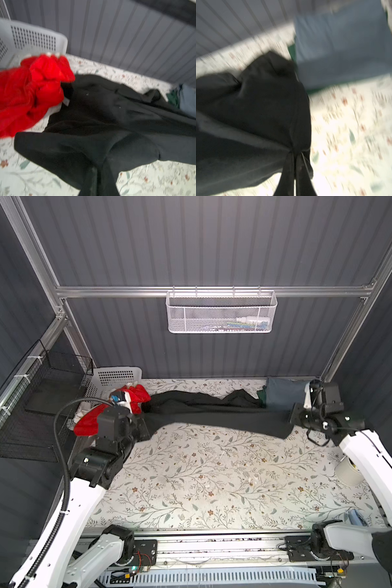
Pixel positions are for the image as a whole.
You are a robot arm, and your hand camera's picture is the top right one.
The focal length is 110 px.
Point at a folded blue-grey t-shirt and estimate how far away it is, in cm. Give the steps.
Pixel: (343, 47)
Edge pixels: (335, 12), (350, 81)
Size in the image = sqrt((350 - 335)^2 + (81 - 12)^2) = 71 px
Real size: about 20.4 cm
Depth = focal length * real size / size in the image = 110 * 20.4 / 71 = 31.6 cm
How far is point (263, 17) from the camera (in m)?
0.43
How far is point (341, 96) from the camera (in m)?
0.32
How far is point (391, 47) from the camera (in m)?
0.27
